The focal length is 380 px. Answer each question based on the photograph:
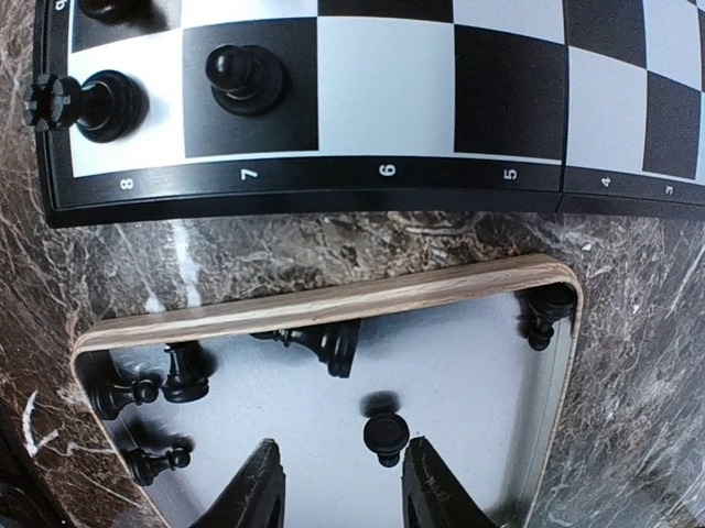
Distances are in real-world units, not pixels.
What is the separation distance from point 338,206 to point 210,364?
0.070 metres

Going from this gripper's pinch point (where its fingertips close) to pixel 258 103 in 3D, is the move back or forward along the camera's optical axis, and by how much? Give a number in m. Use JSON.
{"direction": "back", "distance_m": 0.021}

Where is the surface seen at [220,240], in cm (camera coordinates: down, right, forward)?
(-0.7, -3.5, 10.4)

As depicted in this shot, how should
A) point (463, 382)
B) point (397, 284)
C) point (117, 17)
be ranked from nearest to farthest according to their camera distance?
point (117, 17) → point (397, 284) → point (463, 382)

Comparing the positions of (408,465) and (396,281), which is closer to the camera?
(408,465)

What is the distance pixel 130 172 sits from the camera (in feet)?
0.264

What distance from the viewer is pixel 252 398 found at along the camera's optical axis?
123mm

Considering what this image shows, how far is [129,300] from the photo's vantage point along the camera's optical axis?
109 mm

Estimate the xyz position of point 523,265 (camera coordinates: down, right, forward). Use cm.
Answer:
(0.0, 5.3, 10.2)

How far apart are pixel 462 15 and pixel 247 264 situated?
88 millimetres

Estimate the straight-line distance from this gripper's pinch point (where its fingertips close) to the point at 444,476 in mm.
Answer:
32

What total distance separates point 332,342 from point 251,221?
4.0 centimetres

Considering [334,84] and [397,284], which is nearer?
[334,84]

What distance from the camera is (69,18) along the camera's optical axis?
2.54 inches

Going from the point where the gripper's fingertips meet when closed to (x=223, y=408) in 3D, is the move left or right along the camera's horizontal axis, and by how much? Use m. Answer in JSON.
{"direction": "left", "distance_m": 0.043}

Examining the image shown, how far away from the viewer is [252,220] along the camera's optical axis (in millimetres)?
103

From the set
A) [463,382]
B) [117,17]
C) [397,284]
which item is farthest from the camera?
[463,382]

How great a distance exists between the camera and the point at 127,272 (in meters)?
0.105

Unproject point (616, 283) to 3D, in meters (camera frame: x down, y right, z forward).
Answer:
(0.007, 0.105, 0.118)

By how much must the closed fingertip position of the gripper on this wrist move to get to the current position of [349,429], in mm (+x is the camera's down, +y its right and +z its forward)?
(9, 2, 37)

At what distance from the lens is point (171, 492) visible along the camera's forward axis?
13.1cm

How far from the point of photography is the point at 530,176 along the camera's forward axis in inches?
3.41

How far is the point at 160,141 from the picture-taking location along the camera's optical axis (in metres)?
0.079

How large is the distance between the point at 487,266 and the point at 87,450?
18.2cm

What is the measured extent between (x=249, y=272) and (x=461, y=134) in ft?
0.226

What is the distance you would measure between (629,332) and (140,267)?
0.188 meters

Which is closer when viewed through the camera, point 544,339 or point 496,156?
point 496,156
